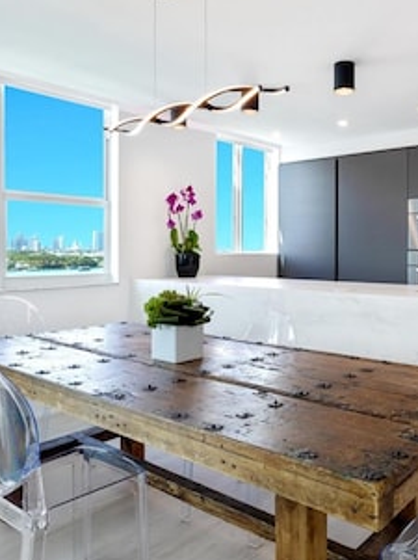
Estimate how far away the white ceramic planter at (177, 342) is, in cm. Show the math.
Edges: (150, 344), (204, 344)
Physical size: about 22.2 cm
Size in pixels = 204 - 150 = 54 px
Focal length: about 510 px
Distance from the camera = focal length * physical size / size in pixels = 510 * 22.2 / 54 = 209.7 cm
